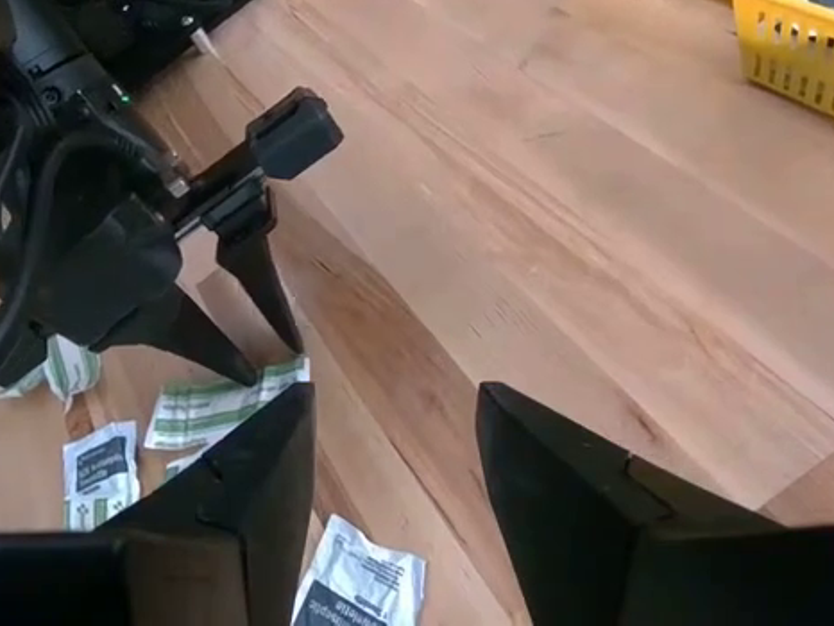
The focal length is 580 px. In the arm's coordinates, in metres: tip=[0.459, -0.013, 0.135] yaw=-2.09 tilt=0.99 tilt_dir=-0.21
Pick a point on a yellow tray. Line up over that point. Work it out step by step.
Yellow tray: at (822, 56)
Going straight down, the gripper lands at: (531, 534)
Gap right in the image ≈ 0.142 m
Gap up in the image ≈ 0.157 m
Image right, in the arm's axes = (cos(yaw), sin(yaw)) = (cos(-2.09), sin(-2.09)) = (-0.496, -0.868)
Image up, in the arm's axes = (-sin(yaw), cos(yaw)) = (0.868, -0.496)
Move = gap right * image right + gap up * image up = 0.142 * (-0.496, -0.868) + 0.157 * (0.868, -0.496) = (0.066, -0.201) m
New position = tip + move = (0.459, -0.013) + (0.066, -0.201) = (0.525, -0.214) m
Distance to move = sqrt(0.066^2 + (-0.201)^2) = 0.212 m
Lined up already (within 0.02 m)? 0.212 >= 0.02, so no
